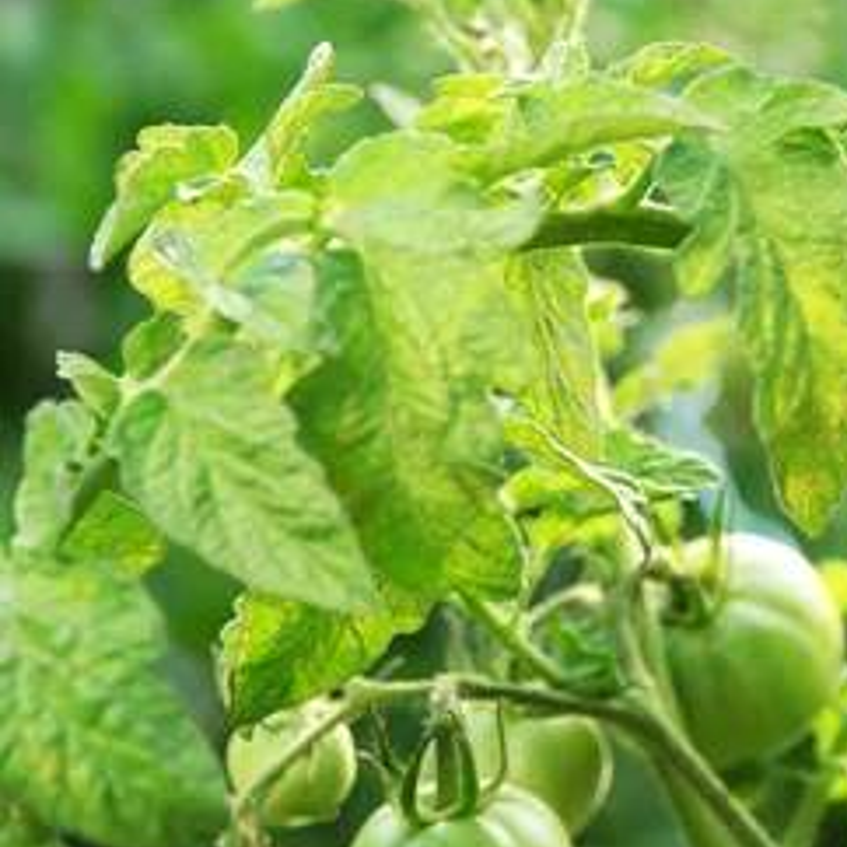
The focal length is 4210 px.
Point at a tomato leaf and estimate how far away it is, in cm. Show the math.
Position in the image: (789, 271)
Edges: (750, 71), (827, 519)
Size in pixels = √((827 − 750)² + (519 − 71)²) = 455 px
True size ≈ 8.2 cm
Distance = focal length × true size / size in pixels = 4210 × 8.2 / 455 = 75.9 cm
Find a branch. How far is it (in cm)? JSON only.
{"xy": [659, 750], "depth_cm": 91.1}
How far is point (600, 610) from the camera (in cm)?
95.4
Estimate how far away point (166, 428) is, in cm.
72.5
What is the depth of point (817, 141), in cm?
76.6
